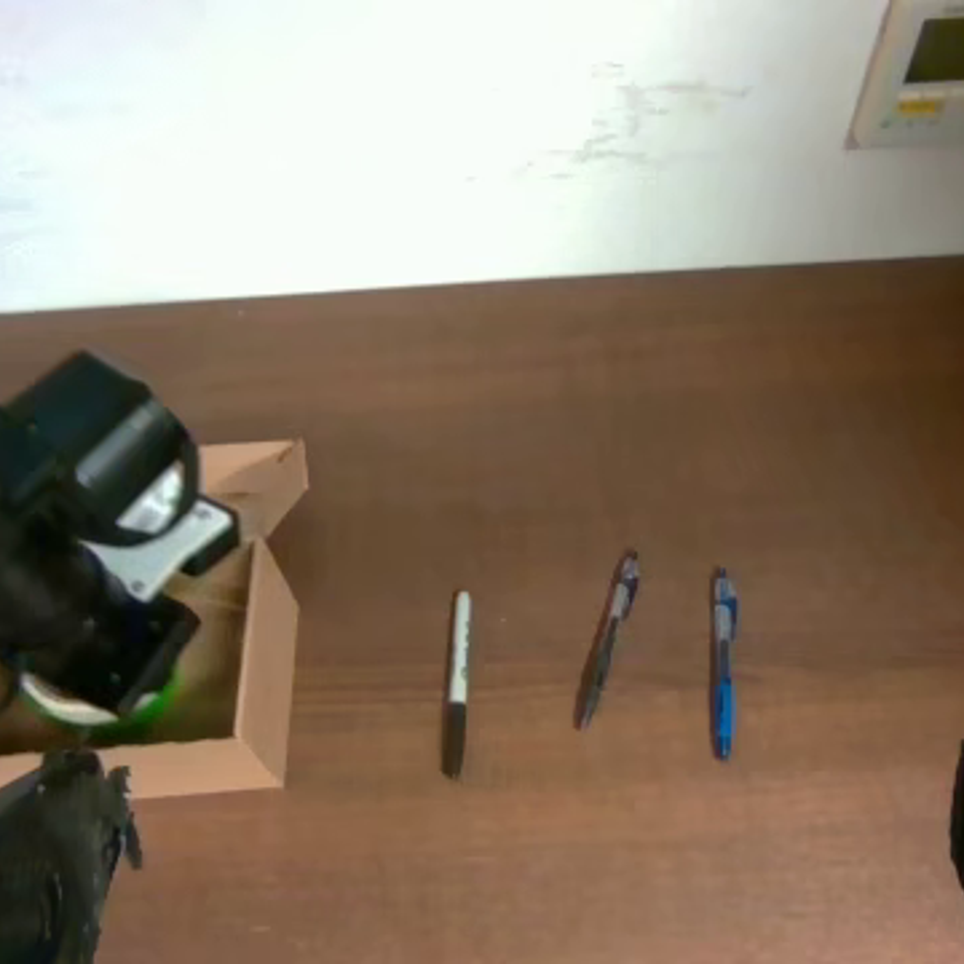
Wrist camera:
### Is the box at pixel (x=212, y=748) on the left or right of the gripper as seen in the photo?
left

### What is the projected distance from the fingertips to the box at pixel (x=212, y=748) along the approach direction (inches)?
12 in

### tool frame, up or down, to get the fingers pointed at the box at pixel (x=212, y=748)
down

